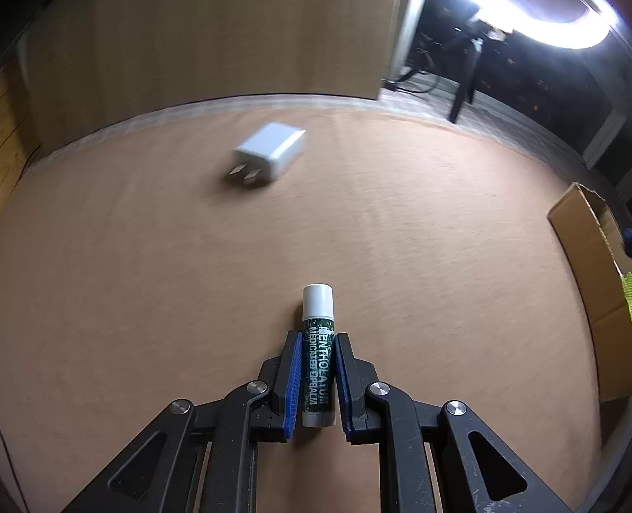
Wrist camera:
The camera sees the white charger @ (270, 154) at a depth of 16.7 cm.
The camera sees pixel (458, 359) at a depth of 12.8 cm.
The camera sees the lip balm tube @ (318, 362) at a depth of 10.6 cm.
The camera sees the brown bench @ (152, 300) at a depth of 12.9 cm.
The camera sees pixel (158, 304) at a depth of 12.8 cm.
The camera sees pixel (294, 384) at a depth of 8.1 cm.
